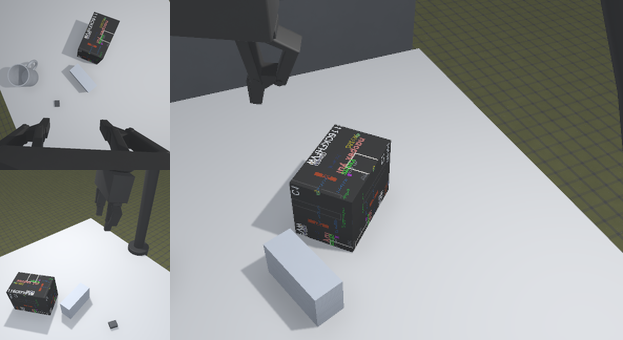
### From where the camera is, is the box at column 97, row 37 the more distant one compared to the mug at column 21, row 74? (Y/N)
N

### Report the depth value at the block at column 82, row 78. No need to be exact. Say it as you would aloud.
four hundred thirty-two millimetres

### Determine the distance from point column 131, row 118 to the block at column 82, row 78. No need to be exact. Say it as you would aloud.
two hundred forty-five millimetres

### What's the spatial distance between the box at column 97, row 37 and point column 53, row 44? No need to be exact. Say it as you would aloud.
one hundred eighty-seven millimetres

